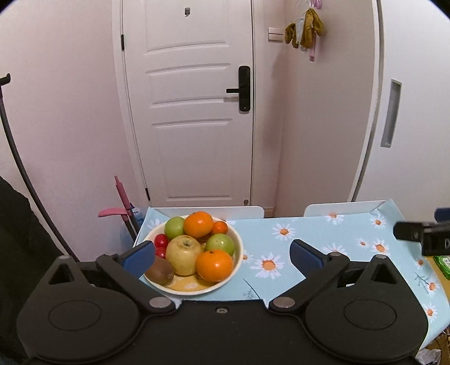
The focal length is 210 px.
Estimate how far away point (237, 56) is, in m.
1.002
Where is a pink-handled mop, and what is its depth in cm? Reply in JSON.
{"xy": [123, 193], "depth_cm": 57.2}
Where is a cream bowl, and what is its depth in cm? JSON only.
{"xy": [239, 247], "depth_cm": 38.7}
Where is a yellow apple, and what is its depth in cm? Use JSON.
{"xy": [183, 254], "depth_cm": 34.0}
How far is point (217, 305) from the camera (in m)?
0.061
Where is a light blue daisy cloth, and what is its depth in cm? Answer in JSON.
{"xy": [309, 233], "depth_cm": 45.2}
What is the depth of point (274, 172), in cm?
142.6
